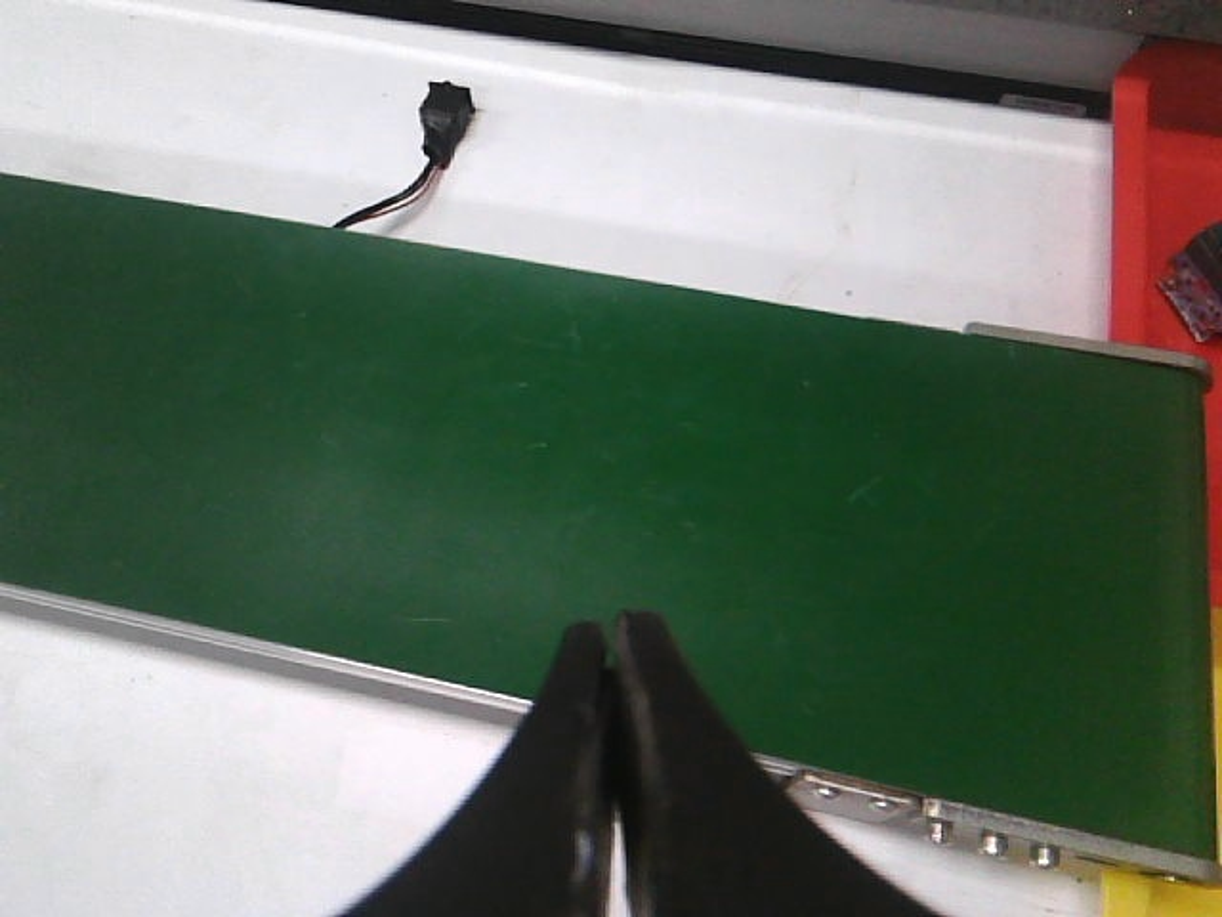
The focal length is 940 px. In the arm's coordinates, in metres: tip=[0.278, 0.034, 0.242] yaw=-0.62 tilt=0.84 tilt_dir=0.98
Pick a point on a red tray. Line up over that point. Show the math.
Red tray: pixel (1169, 90)
Spot straight below the gripper: (647, 827)
Error right in the image ≈ 0.237 m
Error up in the image ≈ 0.298 m
Image right, in the arm's axes = (cos(yaw), sin(yaw)) = (cos(-0.62), sin(-0.62)) = (0.814, -0.581)
Image up, in the arm's axes = (-sin(yaw), cos(yaw)) = (0.581, 0.814)
Move = error right · image right + error up · image up = 0.237 · (0.814, -0.581) + 0.298 · (0.581, 0.814) = (0.366, 0.105) m
New position = tip + move = (0.278, 0.034) + (0.366, 0.105) = (0.644, 0.139) m
Length of the move = √(0.366² + 0.105²) = 0.381 m
Lined up to begin with (within 0.02 m)? 0.381 ≥ 0.02, so no
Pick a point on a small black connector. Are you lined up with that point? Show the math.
Small black connector: pixel (447, 109)
Spot straight below the gripper: (647, 827)
Error right in the image ≈ -0.084 m
Error up in the image ≈ 0.314 m
Image right, in the arm's axes = (cos(yaw), sin(yaw)) = (cos(-0.62), sin(-0.62)) = (0.814, -0.581)
Image up, in the arm's axes = (-sin(yaw), cos(yaw)) = (0.581, 0.814)
Move = error right · image right + error up · image up = -0.084 · (0.814, -0.581) + 0.314 · (0.581, 0.814) = (0.114, 0.304) m
New position = tip + move = (0.278, 0.034) + (0.114, 0.304) = (0.392, 0.338) m
Length of the move = √(0.114² + 0.304²) = 0.325 m
Lined up (within 0.02 m)? 0.325 ≥ 0.02, so no
